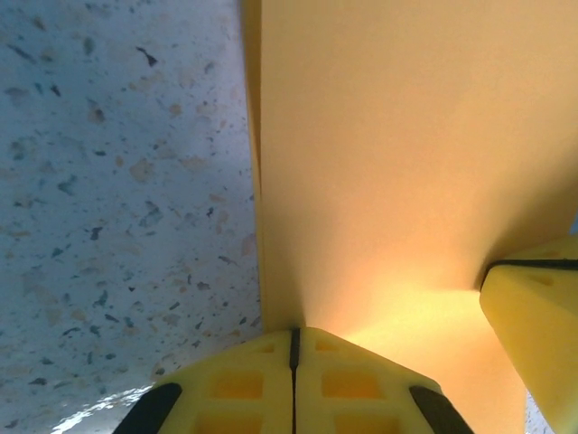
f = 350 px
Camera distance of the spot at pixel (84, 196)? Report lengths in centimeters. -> 6.1
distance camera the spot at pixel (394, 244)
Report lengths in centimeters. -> 9.0
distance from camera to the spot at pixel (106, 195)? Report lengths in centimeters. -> 6.2
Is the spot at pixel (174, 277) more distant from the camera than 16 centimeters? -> No
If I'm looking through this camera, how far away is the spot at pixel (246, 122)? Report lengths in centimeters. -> 6.7
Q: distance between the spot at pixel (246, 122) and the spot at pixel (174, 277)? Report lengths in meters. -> 0.035
